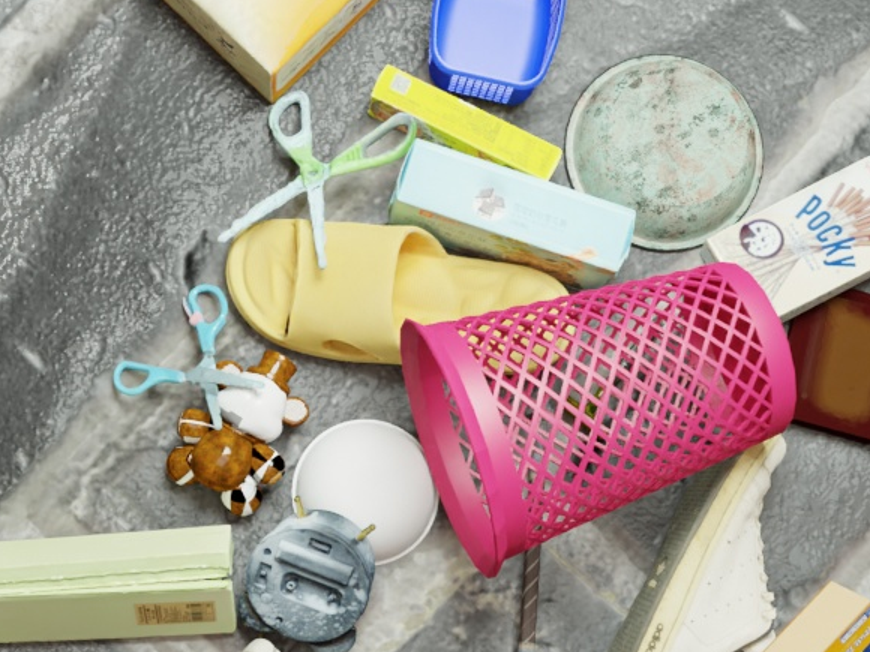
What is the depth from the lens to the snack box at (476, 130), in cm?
104.1
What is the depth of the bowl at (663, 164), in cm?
105.2
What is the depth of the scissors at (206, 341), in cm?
100.0
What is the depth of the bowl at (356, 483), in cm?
101.1
